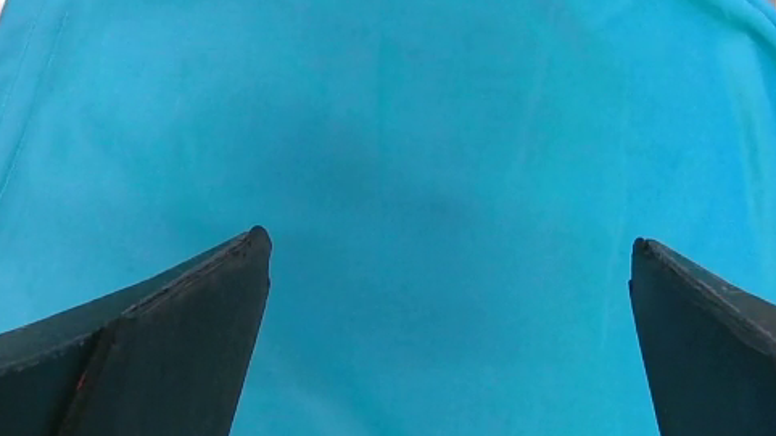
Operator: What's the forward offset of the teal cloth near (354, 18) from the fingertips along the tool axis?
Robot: 13.9 cm.
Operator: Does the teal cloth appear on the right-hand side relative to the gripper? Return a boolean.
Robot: False
